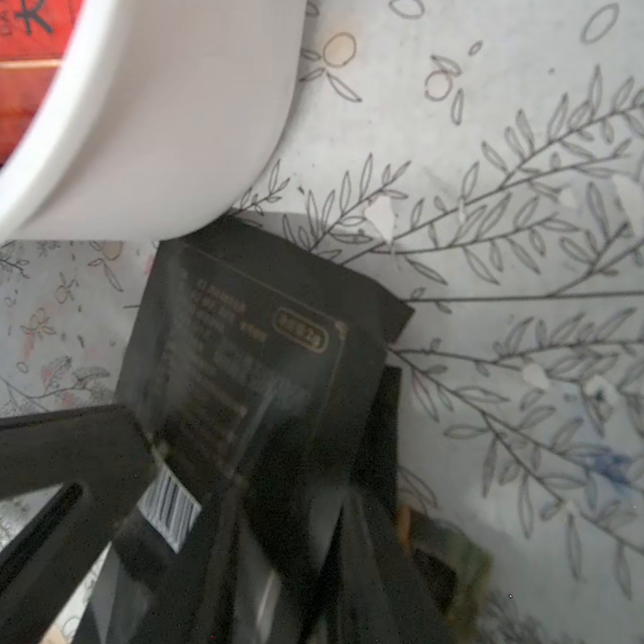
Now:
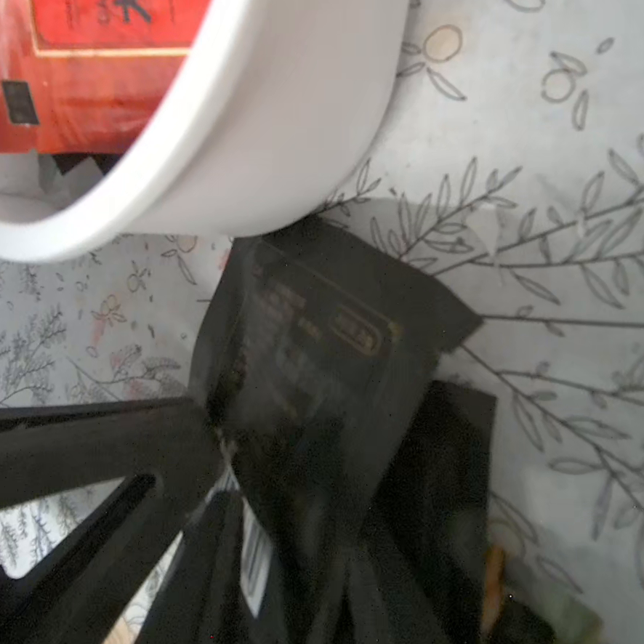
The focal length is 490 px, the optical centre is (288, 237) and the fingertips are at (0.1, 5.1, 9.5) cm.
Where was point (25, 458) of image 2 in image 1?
out of view
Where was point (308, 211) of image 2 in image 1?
[222, 211]
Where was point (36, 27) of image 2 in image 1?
out of view
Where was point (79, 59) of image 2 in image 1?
out of view
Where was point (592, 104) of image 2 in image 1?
[467, 101]
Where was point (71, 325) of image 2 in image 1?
[1, 342]
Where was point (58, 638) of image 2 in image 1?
out of view
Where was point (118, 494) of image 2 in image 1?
[49, 509]
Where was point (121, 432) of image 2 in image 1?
[40, 442]
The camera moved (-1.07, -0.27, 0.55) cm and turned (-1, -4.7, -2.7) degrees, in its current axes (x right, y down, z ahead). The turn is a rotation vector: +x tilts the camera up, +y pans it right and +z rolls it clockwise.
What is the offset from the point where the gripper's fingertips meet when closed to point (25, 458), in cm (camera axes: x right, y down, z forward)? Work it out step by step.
Match in image 1: out of view, so can't triangulate
Estimated depth ≈ 9.2 cm
Right of the camera ≈ -4.9 cm
Down from the camera ≈ 3.9 cm
From the fingertips = (right, down, depth) - fingertips = (-4.9, 3.9, 9.2) - (0.1, 5.1, 9.5) = (-5.0, -1.2, -0.3) cm
Would the fingertips close on that exact spot? no
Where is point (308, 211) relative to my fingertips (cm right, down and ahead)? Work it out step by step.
Match in image 1: (222, 211)
Lens distortion: small
With the camera's turn undone = (222, 211) rotated by (1, 4.7, 2.7) degrees = (264, 201)
Parallax in x = 264 - 308 = -44 px
Pixels from centre = 264 - 288 = -24 px
Depth = (focal length · move right - pixels from centre · move ahead) / parallax = (490 · (-1.07) - (-24) · 0.55) / (-44) = (-524.3 - (-13.2)) / (-44) = -511.1 / (-44) = 11.6 cm
Right of the camera = (x - centre x) · depth / focal length = (308 - 288) · 11.6 / 490 = 0.5 cm
Down from the camera = (y - centre y) · depth / focal length = (211 - 237) · 11.6 / 490 = -0.6 cm
From the fingertips = (right, down, depth) - fingertips = (0.5, -0.6, 11.6) - (0.1, 5.1, 9.5) = (0.4, -5.7, 2.1) cm
Would the fingertips close on that exact spot? no
